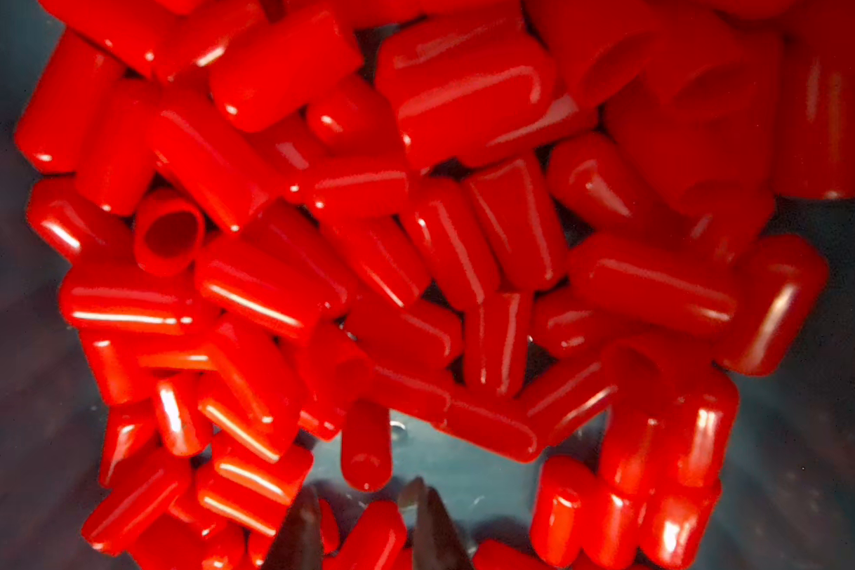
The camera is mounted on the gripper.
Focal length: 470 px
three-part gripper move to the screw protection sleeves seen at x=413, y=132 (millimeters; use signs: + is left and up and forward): (-7, 71, 8)
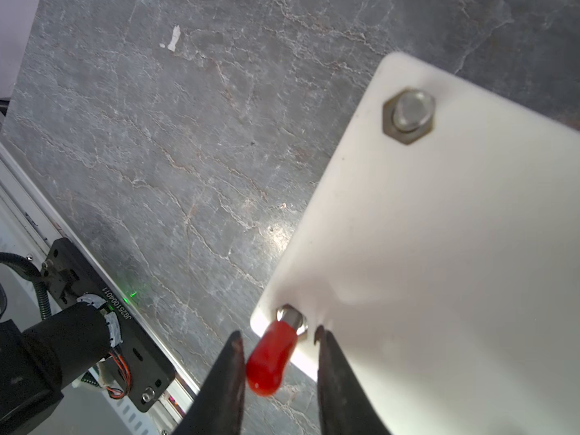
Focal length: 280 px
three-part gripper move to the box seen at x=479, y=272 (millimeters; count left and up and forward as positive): (-58, 33, -1)
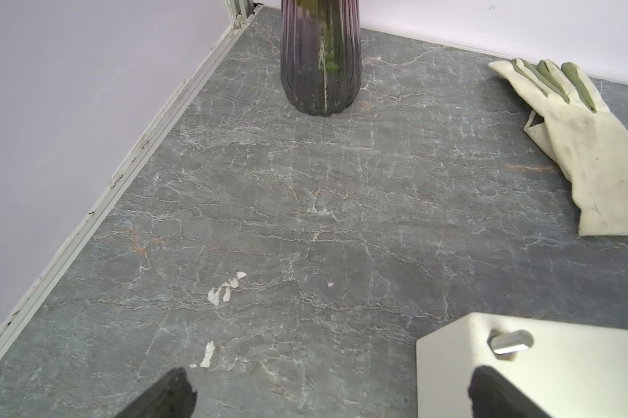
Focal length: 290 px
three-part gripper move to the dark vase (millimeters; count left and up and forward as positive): (3, 108, 303)
